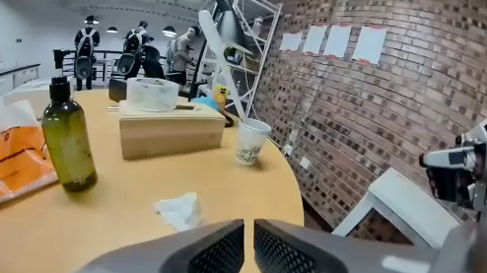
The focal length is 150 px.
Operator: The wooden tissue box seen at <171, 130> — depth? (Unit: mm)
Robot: Its depth is about 287 mm.
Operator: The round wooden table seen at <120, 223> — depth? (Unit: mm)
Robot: Its depth is about 144 mm.
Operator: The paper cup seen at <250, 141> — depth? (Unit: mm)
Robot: Its depth is about 322 mm.
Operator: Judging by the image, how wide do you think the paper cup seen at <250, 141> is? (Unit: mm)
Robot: Roughly 62 mm.
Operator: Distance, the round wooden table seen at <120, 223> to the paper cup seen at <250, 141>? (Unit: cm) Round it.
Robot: They're about 27 cm apart.
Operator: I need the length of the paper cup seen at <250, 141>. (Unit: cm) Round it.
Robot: close to 11 cm
